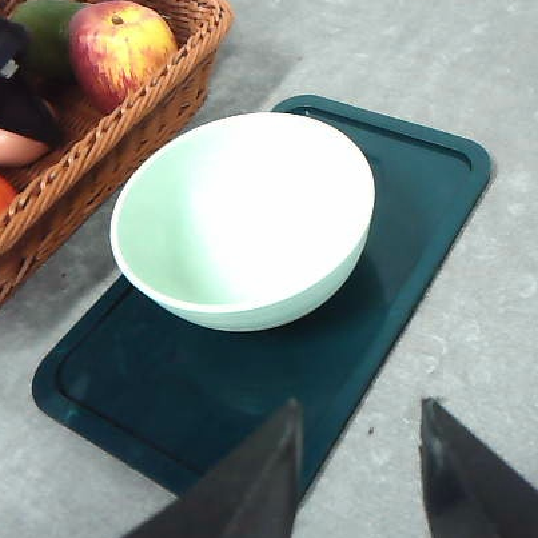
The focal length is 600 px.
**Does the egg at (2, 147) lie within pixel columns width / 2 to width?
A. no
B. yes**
A.

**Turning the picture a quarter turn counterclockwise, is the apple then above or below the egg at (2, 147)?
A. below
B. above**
B.

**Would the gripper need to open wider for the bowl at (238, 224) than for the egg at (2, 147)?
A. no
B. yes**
B.

